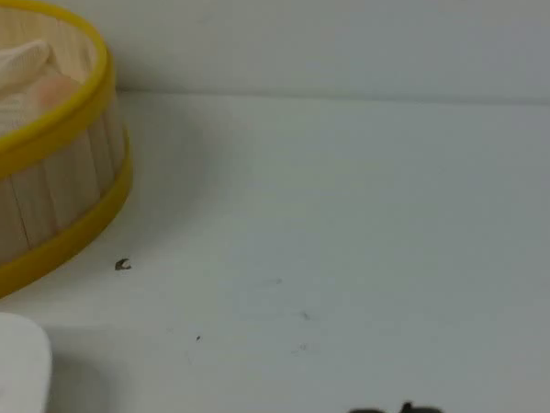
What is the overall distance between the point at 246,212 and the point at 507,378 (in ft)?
0.606

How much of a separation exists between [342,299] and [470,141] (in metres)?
0.183

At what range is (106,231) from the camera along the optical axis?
46.2 centimetres

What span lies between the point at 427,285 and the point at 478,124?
7.33 inches

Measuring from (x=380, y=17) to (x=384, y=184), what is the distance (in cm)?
13.1

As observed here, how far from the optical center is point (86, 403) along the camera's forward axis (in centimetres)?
34.9

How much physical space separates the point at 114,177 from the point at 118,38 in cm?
16.3

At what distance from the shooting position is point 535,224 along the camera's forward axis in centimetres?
44.2

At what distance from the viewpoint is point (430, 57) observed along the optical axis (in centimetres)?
56.4

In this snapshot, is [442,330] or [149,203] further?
[149,203]

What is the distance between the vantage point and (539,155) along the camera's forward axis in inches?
20.02

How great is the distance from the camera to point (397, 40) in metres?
0.561

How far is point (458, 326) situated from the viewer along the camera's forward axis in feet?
1.220

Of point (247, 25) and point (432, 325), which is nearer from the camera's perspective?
point (432, 325)

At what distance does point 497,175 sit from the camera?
0.490 metres

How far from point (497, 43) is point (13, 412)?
382 mm

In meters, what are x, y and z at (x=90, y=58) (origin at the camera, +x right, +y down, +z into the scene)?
(-0.104, -0.083, 0.495)

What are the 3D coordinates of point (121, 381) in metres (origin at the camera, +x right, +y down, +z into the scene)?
(-0.064, 0.074, 0.358)

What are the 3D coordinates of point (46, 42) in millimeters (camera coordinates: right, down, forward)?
(-140, -101, 546)

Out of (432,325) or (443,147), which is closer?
(432,325)

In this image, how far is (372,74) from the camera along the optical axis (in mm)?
579
